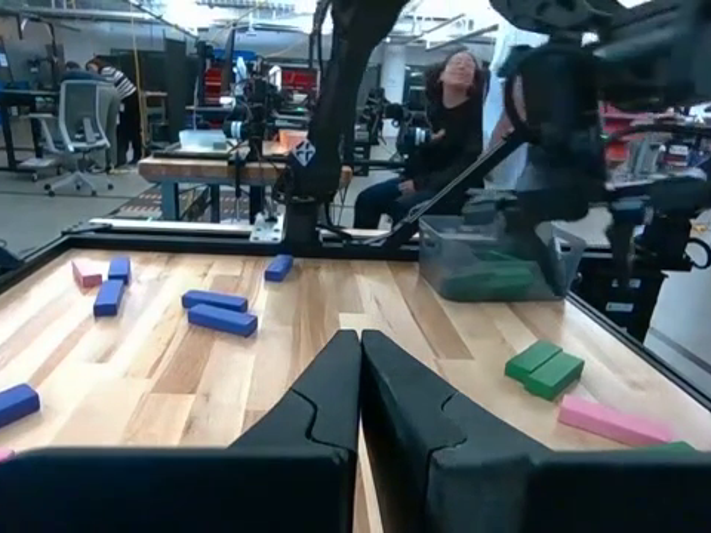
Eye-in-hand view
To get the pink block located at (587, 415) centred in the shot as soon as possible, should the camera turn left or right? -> right
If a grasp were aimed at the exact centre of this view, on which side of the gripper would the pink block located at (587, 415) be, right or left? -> right
